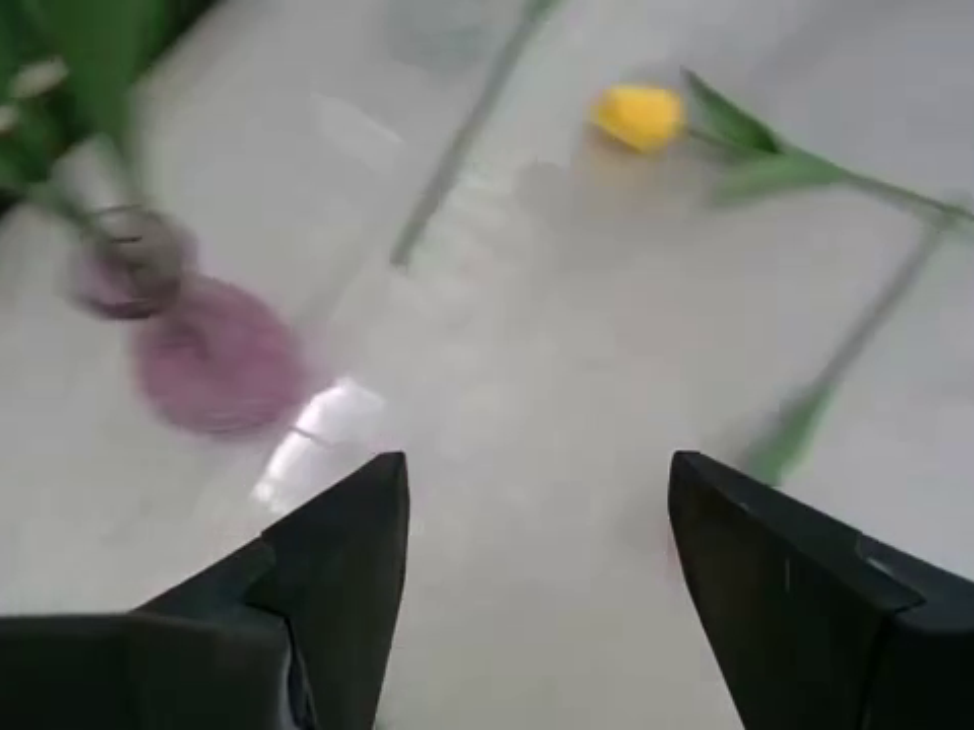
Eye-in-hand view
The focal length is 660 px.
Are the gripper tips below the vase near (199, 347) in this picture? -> Yes.
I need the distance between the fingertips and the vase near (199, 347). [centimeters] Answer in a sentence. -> The gap between the jaw tips and the vase near (199, 347) is about 26.3 cm.
